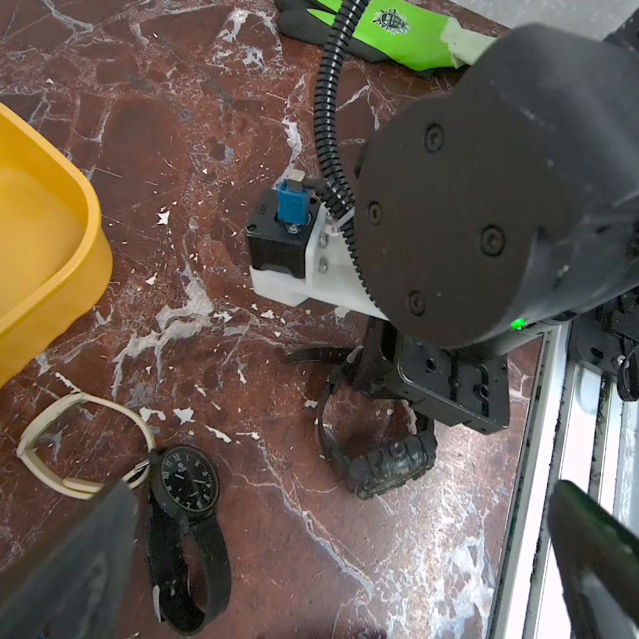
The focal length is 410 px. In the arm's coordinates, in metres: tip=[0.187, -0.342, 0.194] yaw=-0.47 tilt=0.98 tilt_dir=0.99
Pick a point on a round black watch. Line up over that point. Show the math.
Round black watch: at (190, 481)
Going straight down, the gripper lands at: (298, 506)
Offset right in the image ≈ -0.063 m
Offset up in the image ≈ 0.011 m
Image right, in the arm's axes = (cos(yaw), sin(yaw)) = (cos(-0.47), sin(-0.47)) = (0.892, -0.453)
Image up, in the arm's axes = (-sin(yaw), cos(yaw)) = (0.453, 0.892)
Move = offset right * image right + offset up * image up = -0.063 * (0.892, -0.453) + 0.011 * (0.453, 0.892) = (-0.051, 0.038) m
Target = tip + move = (0.187, -0.342) + (-0.051, 0.038) = (0.136, -0.304) m
Distance to move = sqrt((-0.051)^2 + 0.038^2) = 0.064 m
Already lined up (within 0.02 m)? 0.064 >= 0.02, so no
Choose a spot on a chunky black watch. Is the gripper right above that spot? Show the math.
Chunky black watch: at (386, 463)
Going straight down, the gripper lands at: (298, 506)
Offset right in the image ≈ 0.045 m
Offset up in the image ≈ 0.020 m
Image right, in the arm's axes = (cos(yaw), sin(yaw)) = (cos(-0.47), sin(-0.47)) = (0.892, -0.453)
Image up, in the arm's axes = (-sin(yaw), cos(yaw)) = (0.453, 0.892)
Move = offset right * image right + offset up * image up = 0.045 * (0.892, -0.453) + 0.020 * (0.453, 0.892) = (0.049, -0.003) m
Target = tip + move = (0.187, -0.342) + (0.049, -0.003) = (0.236, -0.345) m
Distance to move = sqrt(0.049^2 + (-0.003)^2) = 0.049 m
Lined up (within 0.02 m)? 0.049 >= 0.02, so no
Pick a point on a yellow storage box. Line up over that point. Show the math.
Yellow storage box: at (87, 280)
Going straight down, the gripper lands at: (298, 506)
Offset right in the image ≈ -0.135 m
Offset up in the image ≈ 0.112 m
Image right, in the arm's axes = (cos(yaw), sin(yaw)) = (cos(-0.47), sin(-0.47)) = (0.892, -0.453)
Image up, in the arm's axes = (-sin(yaw), cos(yaw)) = (0.453, 0.892)
Move = offset right * image right + offset up * image up = -0.135 * (0.892, -0.453) + 0.112 * (0.453, 0.892) = (-0.070, 0.161) m
Target = tip + move = (0.187, -0.342) + (-0.070, 0.161) = (0.117, -0.181) m
Distance to move = sqrt((-0.070)^2 + 0.161^2) = 0.176 m
Already lined up (within 0.02 m)? 0.176 >= 0.02, so no
